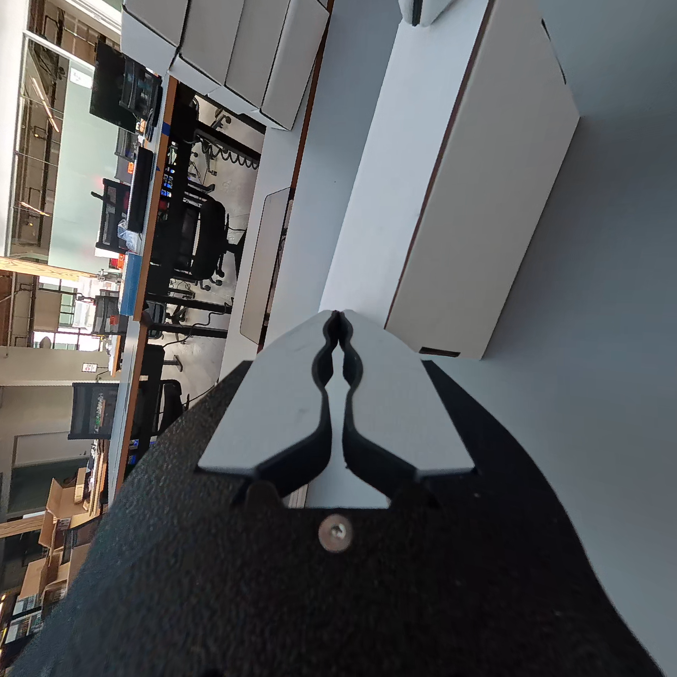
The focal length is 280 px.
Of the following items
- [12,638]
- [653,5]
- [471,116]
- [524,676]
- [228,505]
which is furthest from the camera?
[12,638]

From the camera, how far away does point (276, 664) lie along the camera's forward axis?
0.04 metres

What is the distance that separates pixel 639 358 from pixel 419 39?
7.05 inches

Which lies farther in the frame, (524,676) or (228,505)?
(228,505)

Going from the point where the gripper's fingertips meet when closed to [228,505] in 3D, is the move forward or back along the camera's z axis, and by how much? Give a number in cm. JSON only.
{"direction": "back", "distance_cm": 8.7}

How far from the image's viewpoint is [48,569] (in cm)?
352.6

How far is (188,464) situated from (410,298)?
106 millimetres

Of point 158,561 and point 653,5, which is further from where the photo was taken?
point 653,5

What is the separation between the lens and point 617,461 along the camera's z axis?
0.14m

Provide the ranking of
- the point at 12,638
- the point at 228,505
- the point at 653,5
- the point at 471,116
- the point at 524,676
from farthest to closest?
the point at 12,638 > the point at 653,5 > the point at 471,116 > the point at 228,505 > the point at 524,676

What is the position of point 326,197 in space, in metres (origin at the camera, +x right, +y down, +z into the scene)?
(-0.015, -0.179, 0.361)

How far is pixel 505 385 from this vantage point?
0.18 m

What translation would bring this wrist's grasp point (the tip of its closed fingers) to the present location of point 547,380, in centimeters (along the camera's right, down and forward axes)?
(12.1, 3.5, 2.1)

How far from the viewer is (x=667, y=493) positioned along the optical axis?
4.95 inches

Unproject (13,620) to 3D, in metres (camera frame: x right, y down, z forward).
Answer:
(-5.122, 4.445, 4.472)

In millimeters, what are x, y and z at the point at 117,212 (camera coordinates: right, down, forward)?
(-1440, -823, 1854)

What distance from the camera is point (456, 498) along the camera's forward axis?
0.190ft

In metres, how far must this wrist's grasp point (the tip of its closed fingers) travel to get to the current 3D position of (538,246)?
0.14

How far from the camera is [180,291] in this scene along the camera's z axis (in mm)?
3865

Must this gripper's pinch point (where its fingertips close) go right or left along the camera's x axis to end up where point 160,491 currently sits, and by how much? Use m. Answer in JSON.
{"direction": "left", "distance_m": 0.036}

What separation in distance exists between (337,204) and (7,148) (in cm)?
777.9

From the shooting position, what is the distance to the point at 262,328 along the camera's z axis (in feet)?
1.53

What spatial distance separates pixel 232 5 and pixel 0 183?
7594 mm

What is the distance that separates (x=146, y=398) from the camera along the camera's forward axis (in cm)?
163.8

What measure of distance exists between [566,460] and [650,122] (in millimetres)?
178

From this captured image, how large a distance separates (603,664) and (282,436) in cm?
6.1

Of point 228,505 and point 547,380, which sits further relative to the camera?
point 547,380
